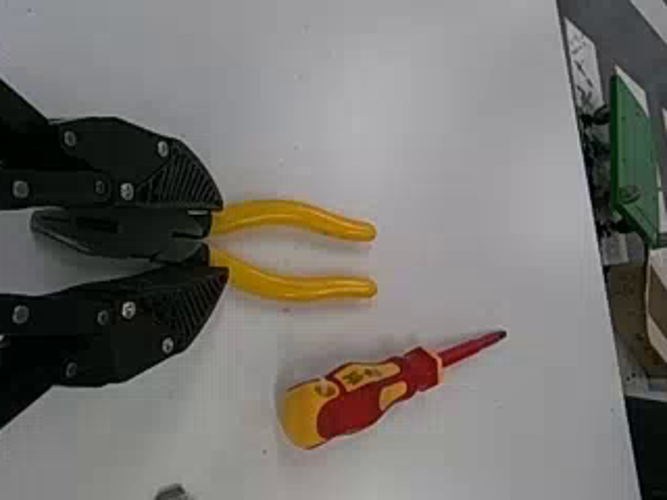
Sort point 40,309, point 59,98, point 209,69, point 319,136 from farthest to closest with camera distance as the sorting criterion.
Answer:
point 319,136 > point 209,69 > point 59,98 > point 40,309

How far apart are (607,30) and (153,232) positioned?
3347 millimetres

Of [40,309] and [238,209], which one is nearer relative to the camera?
[40,309]

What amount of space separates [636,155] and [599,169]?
194mm

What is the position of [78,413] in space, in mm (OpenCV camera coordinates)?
(-87, 56, 159)

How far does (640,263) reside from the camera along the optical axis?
87.50 inches

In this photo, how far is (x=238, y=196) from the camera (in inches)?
8.28

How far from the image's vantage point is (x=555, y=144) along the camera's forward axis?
0.406 meters

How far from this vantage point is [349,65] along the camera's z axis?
10.52 inches

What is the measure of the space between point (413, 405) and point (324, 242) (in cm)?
10.4

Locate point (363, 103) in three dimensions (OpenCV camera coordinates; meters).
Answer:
(0.018, -0.088, 0.269)

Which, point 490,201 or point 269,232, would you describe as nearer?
point 269,232

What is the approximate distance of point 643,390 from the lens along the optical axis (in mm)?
2134

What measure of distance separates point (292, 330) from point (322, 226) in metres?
0.052

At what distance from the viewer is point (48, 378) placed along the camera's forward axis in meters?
0.112

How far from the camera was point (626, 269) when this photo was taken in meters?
2.227

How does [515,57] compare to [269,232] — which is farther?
[515,57]

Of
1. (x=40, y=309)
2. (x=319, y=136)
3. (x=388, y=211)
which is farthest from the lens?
(x=388, y=211)

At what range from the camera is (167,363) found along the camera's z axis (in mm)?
179

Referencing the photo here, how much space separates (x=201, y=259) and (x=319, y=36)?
15.2 centimetres

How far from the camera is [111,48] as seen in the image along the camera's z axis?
0.615 ft

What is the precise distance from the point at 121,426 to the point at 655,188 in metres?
2.522

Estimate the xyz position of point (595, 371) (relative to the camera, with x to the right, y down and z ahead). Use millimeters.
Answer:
(225, 105, 376)
